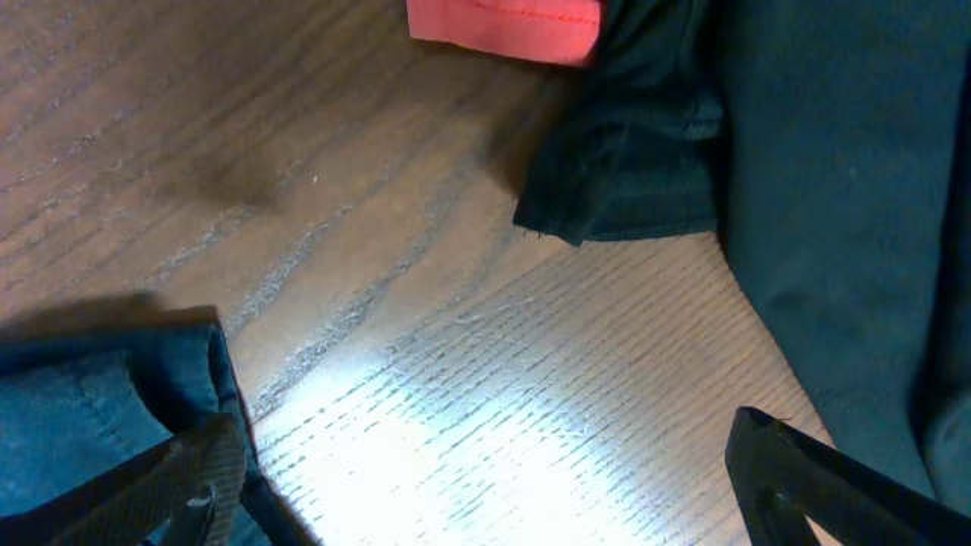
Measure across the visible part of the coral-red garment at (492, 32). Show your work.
True size ~ 5.4 cm
Opposite edges: (411, 32), (598, 32)
Size in pixels = 598 - 411 = 187 px
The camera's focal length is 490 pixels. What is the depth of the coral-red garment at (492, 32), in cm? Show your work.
Depth = focal length * true size / size in pixels = 490 * 5.4 / 187 = 14.1 cm
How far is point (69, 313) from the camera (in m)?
0.15
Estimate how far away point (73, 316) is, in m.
0.15
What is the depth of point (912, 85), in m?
0.15
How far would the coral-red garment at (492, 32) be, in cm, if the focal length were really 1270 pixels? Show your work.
Depth = focal length * true size / size in pixels = 1270 * 5.4 / 187 = 36.7 cm
